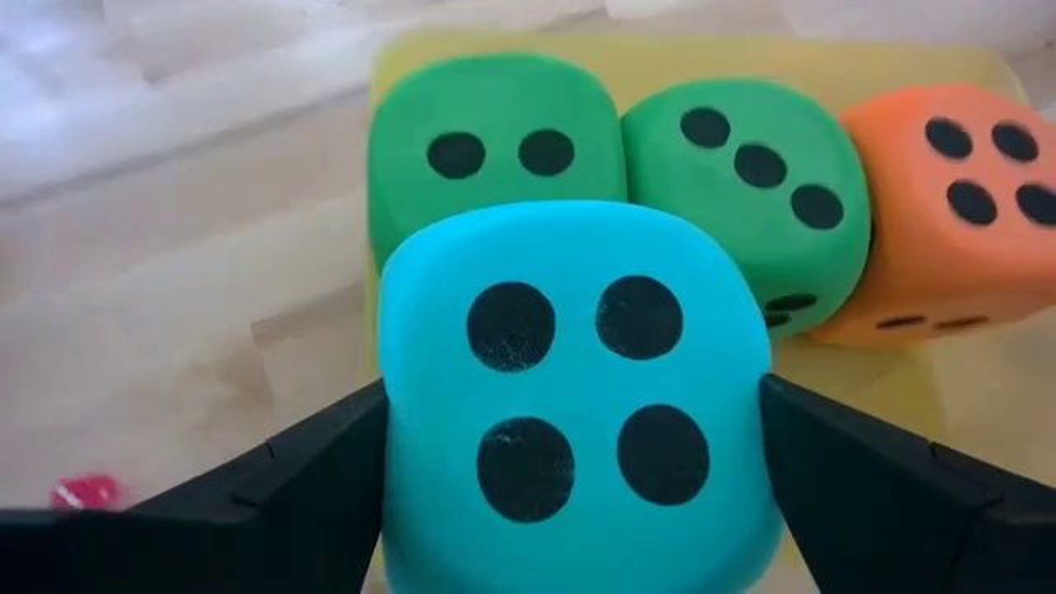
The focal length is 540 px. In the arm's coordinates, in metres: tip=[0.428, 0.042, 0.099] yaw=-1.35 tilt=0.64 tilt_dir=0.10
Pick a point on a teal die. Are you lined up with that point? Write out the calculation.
Teal die: at (568, 388)
Where the gripper would land if lowered straight down: (582, 394)
Gap right in the image ≈ -0.005 m
Gap up in the image ≈ -0.001 m
Image right, in the arm's axes = (cos(yaw), sin(yaw)) = (cos(-1.35), sin(-1.35)) = (0.219, -0.976)
Image up, in the arm's axes = (-sin(yaw), cos(yaw)) = (0.976, 0.219)
Move = gap right · image right + gap up · image up = -0.005 · (0.219, -0.976) + (-0.001) · (0.976, 0.219) = (-0.002, 0.005) m
New position = tip + move = (0.428, 0.042) + (-0.002, 0.005) = (0.426, 0.047) m
Distance to move = √((-0.002)² + 0.005²) = 0.005 m
Lined up (within 0.02 m)? 0.005 < 0.02, so yes
